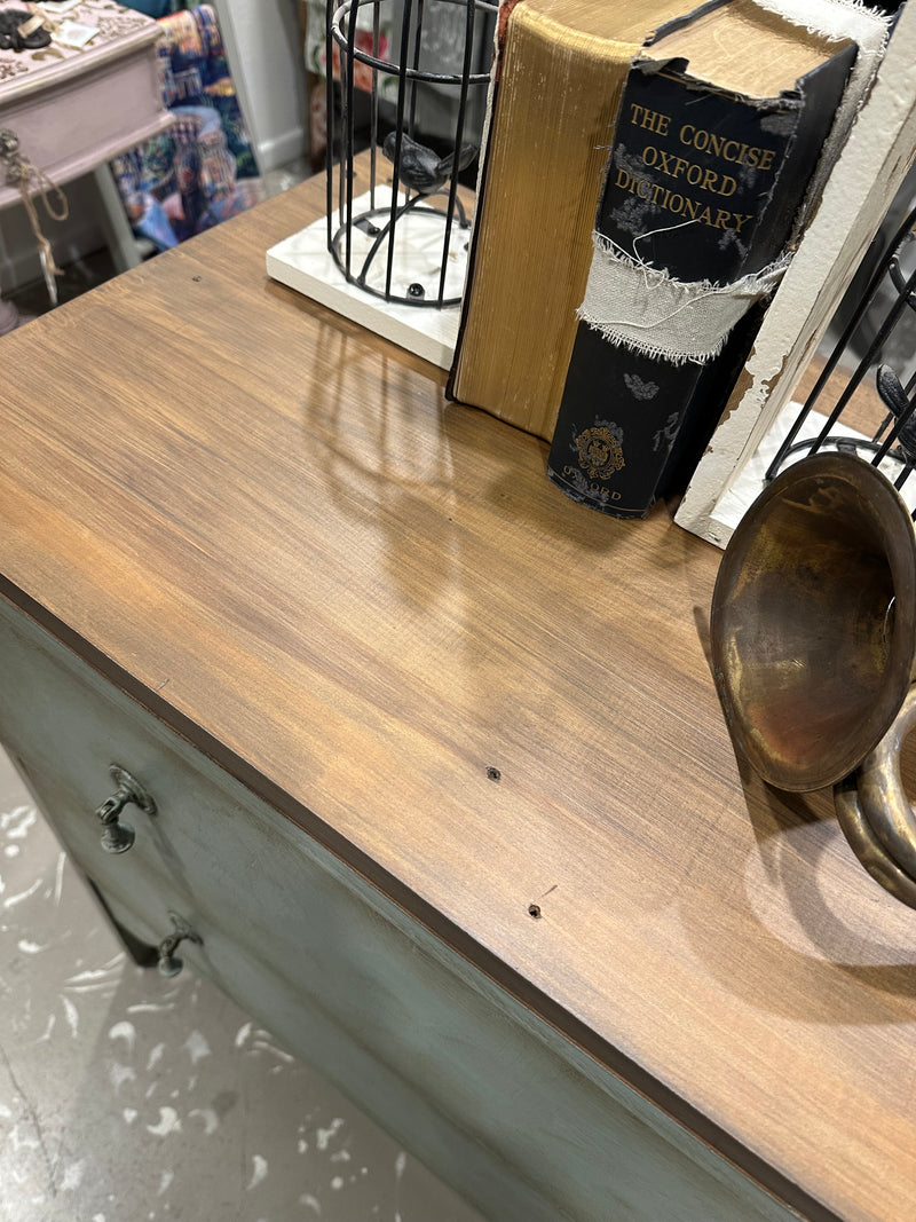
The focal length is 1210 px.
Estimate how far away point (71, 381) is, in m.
0.65
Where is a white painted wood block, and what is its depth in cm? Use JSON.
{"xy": [409, 268], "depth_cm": 70.4}
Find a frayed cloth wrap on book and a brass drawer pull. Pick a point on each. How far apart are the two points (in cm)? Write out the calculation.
Frayed cloth wrap on book: pixel (666, 306), depth ≈ 53.3 cm
Brass drawer pull: pixel (116, 805), depth ≈ 62.0 cm
Gap in the image plane ≈ 35.6 cm
Depth gap = 62.0 - 53.3 = 8.7 cm
Straight-line distance = sqrt(gap in the image plane^2 + depth gap^2) = sqrt(35.6^2 + 8.7^2) = 36.6 cm
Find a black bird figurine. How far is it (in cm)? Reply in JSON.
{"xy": [425, 163], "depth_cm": 65.1}
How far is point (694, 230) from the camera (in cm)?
50.8
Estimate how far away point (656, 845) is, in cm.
50.9
